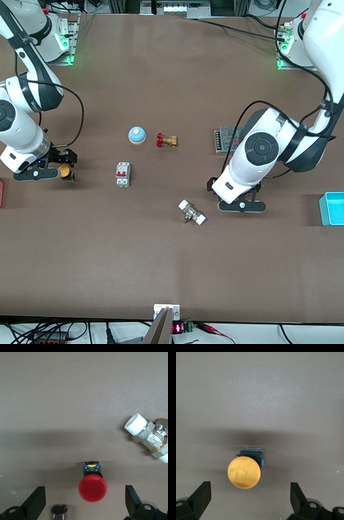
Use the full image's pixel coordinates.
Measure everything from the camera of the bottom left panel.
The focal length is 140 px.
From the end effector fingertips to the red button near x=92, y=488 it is 0.018 meters.
